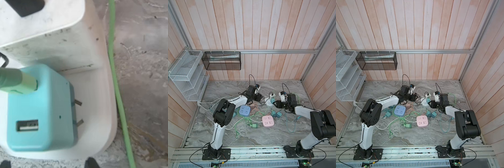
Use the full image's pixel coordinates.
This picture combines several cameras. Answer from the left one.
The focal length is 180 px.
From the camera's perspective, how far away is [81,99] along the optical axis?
127 mm

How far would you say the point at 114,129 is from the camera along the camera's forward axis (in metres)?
0.13

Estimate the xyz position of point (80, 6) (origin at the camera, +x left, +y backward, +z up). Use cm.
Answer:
(0.2, -7.7, 3.1)

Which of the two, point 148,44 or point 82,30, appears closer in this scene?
point 82,30

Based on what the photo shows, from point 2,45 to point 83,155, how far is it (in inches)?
3.26

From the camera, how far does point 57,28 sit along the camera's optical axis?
0.257 feet

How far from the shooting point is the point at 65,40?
0.09 m

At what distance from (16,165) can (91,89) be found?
10.3 centimetres

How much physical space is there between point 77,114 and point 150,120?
54 millimetres

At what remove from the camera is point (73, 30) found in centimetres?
8.1

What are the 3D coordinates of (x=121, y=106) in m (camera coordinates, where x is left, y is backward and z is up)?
(-0.026, -0.151, -0.015)

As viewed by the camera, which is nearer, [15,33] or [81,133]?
[15,33]

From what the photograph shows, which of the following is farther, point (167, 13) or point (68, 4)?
point (167, 13)

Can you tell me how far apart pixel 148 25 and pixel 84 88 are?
7.6 cm

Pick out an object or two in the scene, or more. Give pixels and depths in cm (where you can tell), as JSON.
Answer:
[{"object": "green cable", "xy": [113, 66]}, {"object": "white socket", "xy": [93, 104], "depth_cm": 12.5}, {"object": "white plug", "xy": [43, 19], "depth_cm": 8.1}, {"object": "teal plug", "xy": [37, 115], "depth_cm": 8.6}]

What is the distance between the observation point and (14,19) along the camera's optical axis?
0.284ft

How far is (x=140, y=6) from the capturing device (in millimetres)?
163

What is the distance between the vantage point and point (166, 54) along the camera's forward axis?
0.15 metres
